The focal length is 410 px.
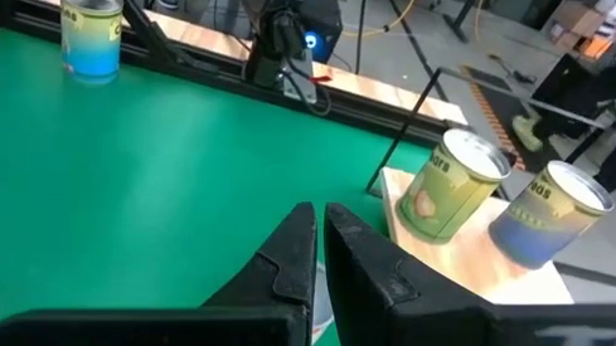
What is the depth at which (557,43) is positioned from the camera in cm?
422.4

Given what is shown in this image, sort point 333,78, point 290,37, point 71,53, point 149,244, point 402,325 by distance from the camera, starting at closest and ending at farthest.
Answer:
1. point 402,325
2. point 149,244
3. point 71,53
4. point 290,37
5. point 333,78

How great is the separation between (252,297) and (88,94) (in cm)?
50.1

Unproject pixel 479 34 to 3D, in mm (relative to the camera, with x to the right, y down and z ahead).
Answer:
(1884, -1530, 4499)

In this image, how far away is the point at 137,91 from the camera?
20.33 inches

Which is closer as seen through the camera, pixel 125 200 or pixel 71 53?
pixel 125 200

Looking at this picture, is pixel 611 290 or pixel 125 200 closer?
pixel 125 200

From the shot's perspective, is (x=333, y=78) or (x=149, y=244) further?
(x=333, y=78)

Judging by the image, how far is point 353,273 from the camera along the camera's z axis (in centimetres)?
7.8

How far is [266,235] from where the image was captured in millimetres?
417

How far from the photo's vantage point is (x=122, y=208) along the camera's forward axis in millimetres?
380

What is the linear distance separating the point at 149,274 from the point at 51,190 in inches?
4.97

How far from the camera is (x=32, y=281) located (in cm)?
30.4

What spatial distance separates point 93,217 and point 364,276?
0.356 metres

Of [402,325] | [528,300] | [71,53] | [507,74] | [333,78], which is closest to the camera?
[402,325]

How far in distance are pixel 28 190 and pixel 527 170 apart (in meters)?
2.731

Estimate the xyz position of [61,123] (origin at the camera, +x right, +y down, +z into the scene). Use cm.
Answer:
(-26.8, -5.3, 42.9)

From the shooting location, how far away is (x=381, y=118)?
0.648m

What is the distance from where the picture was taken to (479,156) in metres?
0.386

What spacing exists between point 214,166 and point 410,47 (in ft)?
10.916

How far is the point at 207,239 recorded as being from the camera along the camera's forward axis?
0.388 meters

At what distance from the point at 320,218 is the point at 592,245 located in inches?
91.82

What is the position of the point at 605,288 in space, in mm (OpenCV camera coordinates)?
(1402, 545, 1999)
